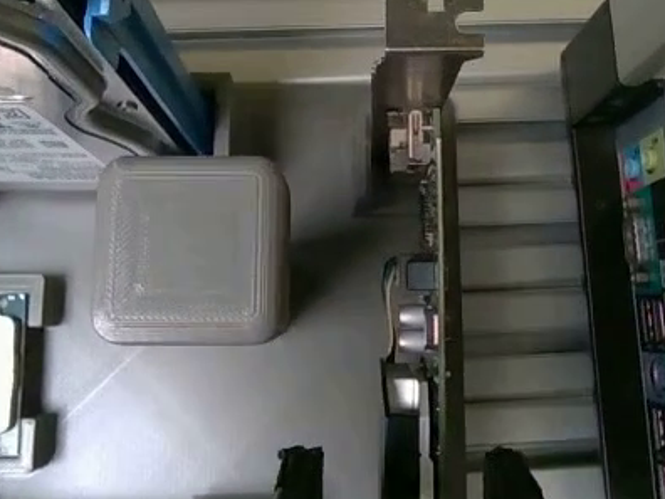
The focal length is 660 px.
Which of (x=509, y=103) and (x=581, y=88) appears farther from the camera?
(x=509, y=103)

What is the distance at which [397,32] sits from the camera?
0.124m

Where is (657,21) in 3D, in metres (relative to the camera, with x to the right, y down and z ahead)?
(0.087, -0.061, 0.172)

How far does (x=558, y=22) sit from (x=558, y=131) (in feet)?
0.148

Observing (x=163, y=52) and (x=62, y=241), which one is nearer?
(x=163, y=52)

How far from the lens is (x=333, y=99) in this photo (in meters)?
0.249

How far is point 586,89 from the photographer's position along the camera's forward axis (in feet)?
0.721

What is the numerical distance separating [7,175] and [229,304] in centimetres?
14.8

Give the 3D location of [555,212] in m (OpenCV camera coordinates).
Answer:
(0.084, -0.014, 0.246)

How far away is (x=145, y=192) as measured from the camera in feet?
0.326

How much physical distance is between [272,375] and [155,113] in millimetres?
106

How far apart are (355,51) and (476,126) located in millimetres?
55

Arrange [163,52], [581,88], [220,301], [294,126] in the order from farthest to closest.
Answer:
[294,126] → [581,88] → [163,52] → [220,301]

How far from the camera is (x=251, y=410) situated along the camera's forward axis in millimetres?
233

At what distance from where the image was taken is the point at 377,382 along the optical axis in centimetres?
23.5

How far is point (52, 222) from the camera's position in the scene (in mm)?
240

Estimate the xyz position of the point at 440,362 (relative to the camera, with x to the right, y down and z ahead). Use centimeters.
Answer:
(2.6, 2.7, 16.0)

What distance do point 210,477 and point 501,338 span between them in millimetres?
114

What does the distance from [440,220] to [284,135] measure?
101 millimetres

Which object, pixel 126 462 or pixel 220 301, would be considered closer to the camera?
pixel 220 301

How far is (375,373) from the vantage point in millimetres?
235

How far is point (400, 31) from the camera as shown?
12.4 centimetres

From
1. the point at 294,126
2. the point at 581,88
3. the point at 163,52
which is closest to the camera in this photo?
the point at 163,52
